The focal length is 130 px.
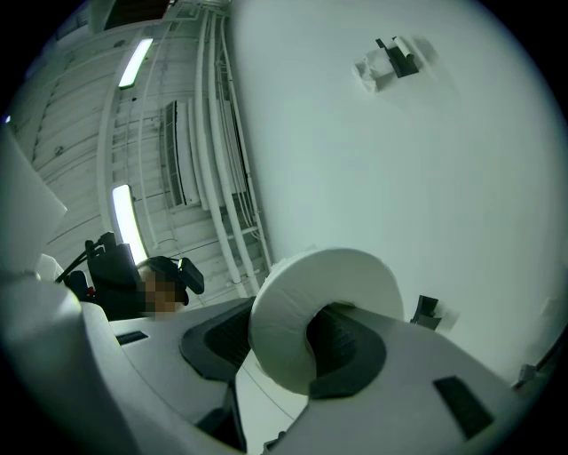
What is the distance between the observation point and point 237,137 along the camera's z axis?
3.560 ft

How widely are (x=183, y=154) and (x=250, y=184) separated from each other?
66.7 centimetres

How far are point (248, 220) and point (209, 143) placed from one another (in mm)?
811

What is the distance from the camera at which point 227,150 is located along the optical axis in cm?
106.0

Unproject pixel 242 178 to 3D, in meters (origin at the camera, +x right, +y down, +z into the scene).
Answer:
(-0.394, -0.456, 1.171)

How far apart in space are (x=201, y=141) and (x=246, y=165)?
0.454m

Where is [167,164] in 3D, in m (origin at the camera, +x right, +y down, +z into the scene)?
(-1.040, -0.552, 0.893)

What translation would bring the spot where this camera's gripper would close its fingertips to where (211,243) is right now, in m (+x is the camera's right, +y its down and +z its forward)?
(-0.732, 0.113, 1.139)

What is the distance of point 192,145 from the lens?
3.037ft

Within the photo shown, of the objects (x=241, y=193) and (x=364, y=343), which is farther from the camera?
(x=241, y=193)

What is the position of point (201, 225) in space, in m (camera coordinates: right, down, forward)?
(-0.814, -0.021, 1.175)

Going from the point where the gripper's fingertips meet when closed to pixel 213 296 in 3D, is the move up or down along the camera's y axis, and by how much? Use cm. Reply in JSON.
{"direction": "down", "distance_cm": 69.1}

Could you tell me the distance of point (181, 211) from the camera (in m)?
1.051

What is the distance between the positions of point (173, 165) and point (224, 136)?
522mm

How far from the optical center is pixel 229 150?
1.067 m

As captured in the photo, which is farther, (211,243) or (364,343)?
(211,243)

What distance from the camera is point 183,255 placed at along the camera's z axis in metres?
1.074

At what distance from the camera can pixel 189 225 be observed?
110.5cm

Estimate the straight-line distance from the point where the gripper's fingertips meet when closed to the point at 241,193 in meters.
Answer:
1.223

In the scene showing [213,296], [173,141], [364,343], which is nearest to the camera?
[364,343]

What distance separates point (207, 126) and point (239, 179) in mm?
592

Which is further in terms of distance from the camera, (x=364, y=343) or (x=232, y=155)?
(x=232, y=155)

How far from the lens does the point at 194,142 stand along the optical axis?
92.9 centimetres

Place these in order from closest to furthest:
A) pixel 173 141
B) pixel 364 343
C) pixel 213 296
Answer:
pixel 364 343 < pixel 173 141 < pixel 213 296

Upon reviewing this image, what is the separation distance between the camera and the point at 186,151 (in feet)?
3.019

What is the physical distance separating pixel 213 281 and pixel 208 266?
17.8cm

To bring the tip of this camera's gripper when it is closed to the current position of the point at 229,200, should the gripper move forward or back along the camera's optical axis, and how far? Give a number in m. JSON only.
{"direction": "forward", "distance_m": 1.001}
